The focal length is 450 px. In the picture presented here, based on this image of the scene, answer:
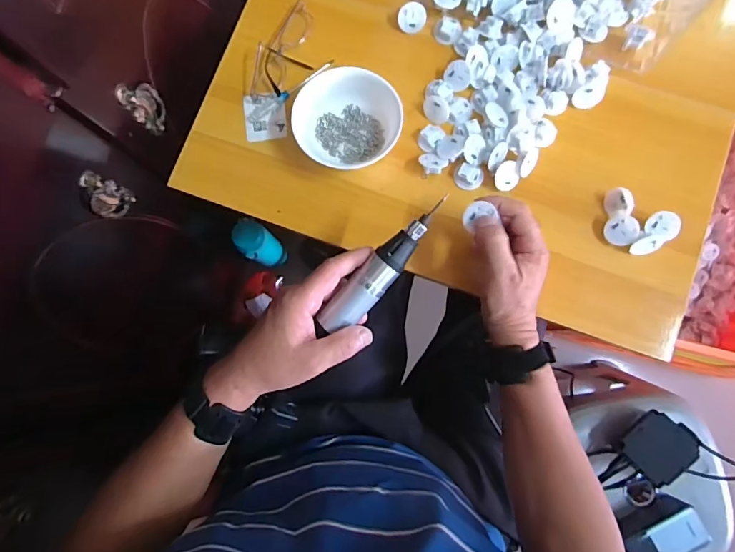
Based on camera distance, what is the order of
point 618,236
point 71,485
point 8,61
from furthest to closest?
point 71,485 → point 618,236 → point 8,61

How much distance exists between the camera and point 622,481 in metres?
0.633

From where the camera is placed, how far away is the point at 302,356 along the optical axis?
1.204 ft

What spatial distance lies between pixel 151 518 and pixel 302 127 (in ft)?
1.279

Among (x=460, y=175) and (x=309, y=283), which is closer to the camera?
(x=309, y=283)

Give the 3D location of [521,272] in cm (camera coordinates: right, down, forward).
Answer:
(14.0, -0.3, 40.7)

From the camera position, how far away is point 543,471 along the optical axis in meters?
0.398

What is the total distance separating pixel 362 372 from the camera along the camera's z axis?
0.564 meters

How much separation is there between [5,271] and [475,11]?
55.0 cm

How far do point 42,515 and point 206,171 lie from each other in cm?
42.8

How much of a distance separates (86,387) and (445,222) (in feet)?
1.570

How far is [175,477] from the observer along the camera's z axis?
1.232 feet

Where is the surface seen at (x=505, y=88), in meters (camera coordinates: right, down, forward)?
(0.154, -0.210, 0.502)

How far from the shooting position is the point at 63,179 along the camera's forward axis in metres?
0.446

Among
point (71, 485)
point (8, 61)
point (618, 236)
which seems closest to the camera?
point (8, 61)

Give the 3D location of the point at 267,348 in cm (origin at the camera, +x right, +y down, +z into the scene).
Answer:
(-8.1, 5.9, 36.6)

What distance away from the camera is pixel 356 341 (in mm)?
382

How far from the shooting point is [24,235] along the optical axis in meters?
0.411

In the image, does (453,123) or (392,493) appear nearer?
(392,493)

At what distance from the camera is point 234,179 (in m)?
0.520

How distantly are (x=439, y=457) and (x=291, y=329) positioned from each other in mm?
264

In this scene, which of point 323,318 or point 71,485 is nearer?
point 323,318

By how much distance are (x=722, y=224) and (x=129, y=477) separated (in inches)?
42.36
